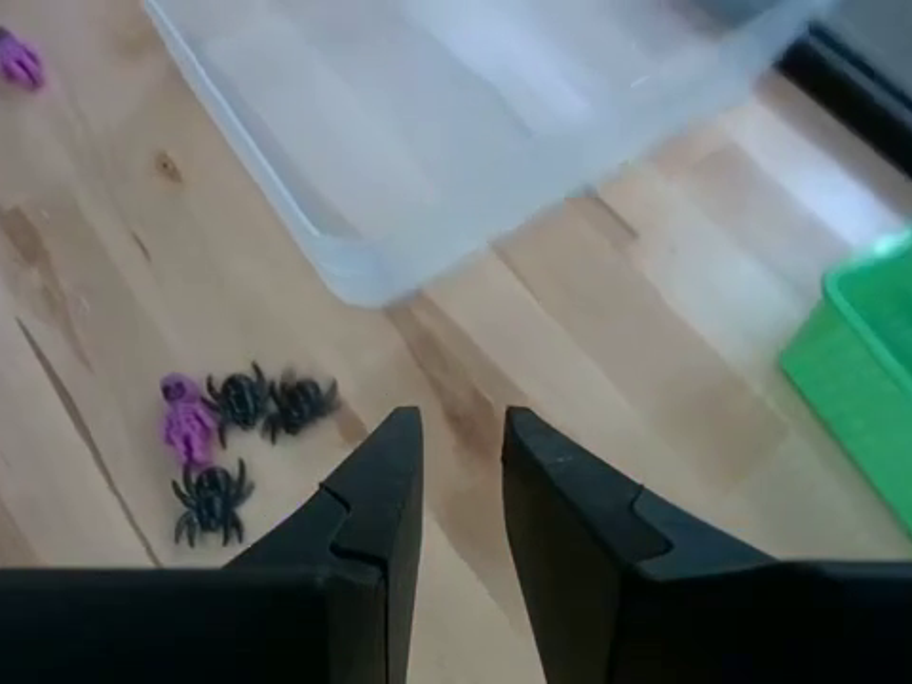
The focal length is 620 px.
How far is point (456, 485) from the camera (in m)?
0.226
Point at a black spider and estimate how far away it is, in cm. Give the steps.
Location: (238, 399)
Opposite edges: (214, 412), (267, 391)
Size in pixels = sqrt((267 - 214)**2 + (412 - 391)**2) = 57 px
Real size ~ 2.1 cm
Distance = focal length * real size / size in pixels = 620 * 2.1 / 57 = 22.8 cm
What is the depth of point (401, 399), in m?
0.237
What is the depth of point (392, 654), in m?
0.066
